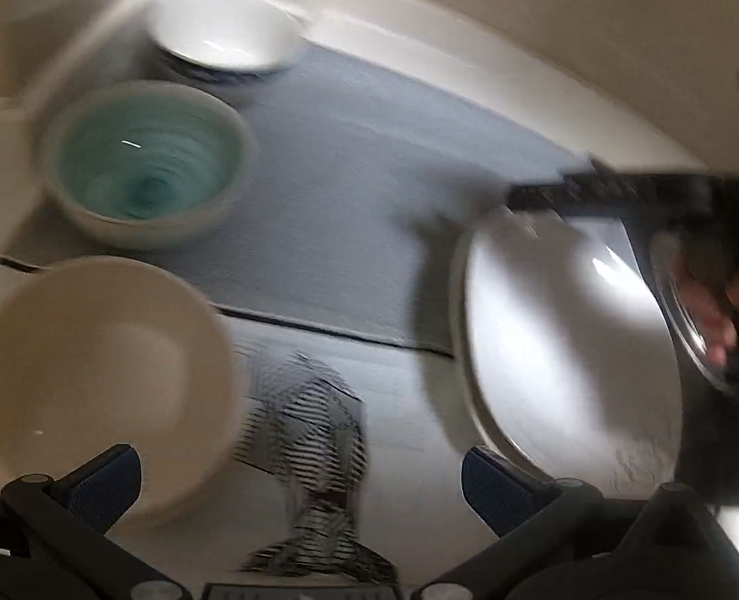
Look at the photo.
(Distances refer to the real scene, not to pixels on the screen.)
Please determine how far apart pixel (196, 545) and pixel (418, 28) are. Approximately 0.508 m
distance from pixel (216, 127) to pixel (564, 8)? Approximately 0.391 m
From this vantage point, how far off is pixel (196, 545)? Approximately 0.207 m
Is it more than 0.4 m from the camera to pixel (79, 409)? No
